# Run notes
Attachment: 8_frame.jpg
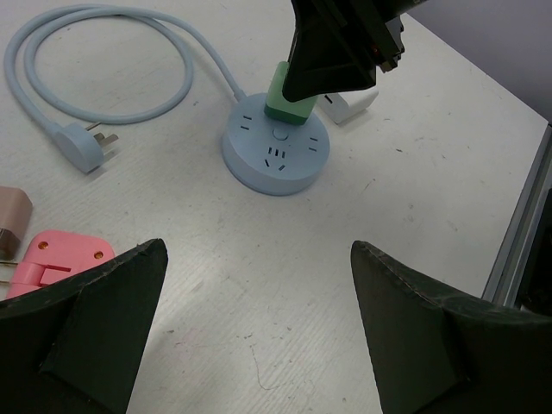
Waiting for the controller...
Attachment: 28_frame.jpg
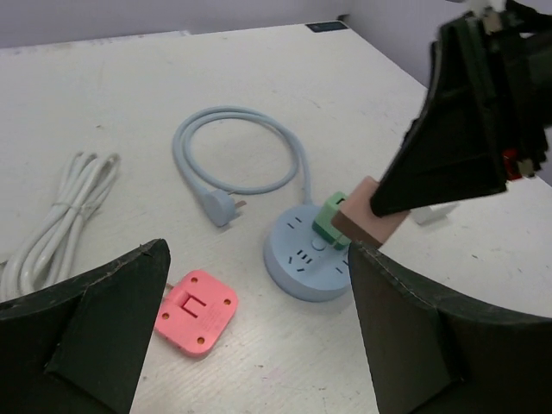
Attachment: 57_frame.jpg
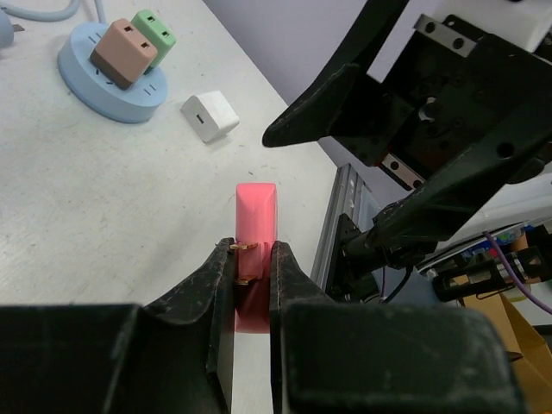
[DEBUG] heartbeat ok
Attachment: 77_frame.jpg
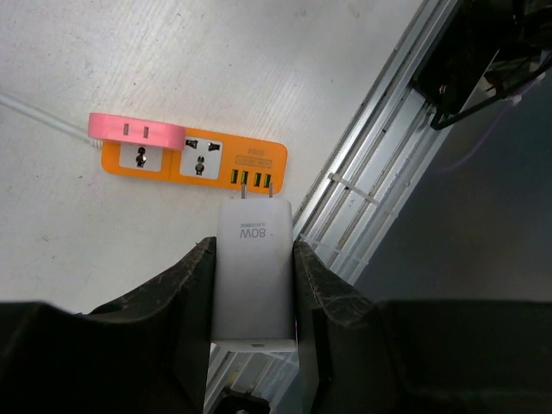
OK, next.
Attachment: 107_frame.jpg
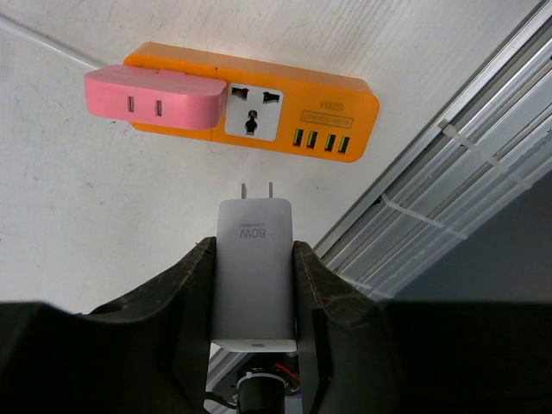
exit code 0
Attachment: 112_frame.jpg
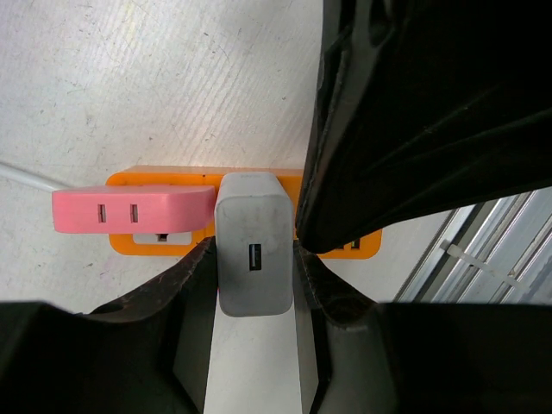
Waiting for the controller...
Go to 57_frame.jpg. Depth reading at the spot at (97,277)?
25.5 cm
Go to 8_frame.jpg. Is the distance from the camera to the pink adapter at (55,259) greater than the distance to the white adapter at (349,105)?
no
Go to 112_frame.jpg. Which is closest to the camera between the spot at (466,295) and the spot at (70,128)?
the spot at (70,128)
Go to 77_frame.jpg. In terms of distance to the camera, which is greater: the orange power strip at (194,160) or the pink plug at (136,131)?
the orange power strip
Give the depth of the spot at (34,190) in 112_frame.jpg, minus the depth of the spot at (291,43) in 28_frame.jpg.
-43.3 cm
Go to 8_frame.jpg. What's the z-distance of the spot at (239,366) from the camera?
24.6 cm
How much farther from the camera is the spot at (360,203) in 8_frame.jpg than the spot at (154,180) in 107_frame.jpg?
6.0 cm
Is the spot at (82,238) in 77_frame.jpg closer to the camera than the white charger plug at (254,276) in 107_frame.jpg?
no
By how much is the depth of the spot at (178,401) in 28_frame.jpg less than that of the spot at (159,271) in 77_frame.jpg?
8.5 cm
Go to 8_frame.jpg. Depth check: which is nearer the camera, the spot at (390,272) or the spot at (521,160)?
the spot at (390,272)
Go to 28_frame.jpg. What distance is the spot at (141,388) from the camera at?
26.1 cm
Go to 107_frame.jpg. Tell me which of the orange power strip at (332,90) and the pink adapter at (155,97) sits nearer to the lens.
the pink adapter
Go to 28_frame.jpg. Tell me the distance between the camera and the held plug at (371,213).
24.4 cm
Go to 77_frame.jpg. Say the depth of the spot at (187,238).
34.5 cm
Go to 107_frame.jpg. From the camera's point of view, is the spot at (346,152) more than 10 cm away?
yes
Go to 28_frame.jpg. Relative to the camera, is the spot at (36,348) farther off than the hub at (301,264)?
no
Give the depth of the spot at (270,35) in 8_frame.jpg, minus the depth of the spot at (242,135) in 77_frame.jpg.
8.8 cm
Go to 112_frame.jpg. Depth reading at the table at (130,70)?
20.3 cm
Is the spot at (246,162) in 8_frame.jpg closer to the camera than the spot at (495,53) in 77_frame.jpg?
yes
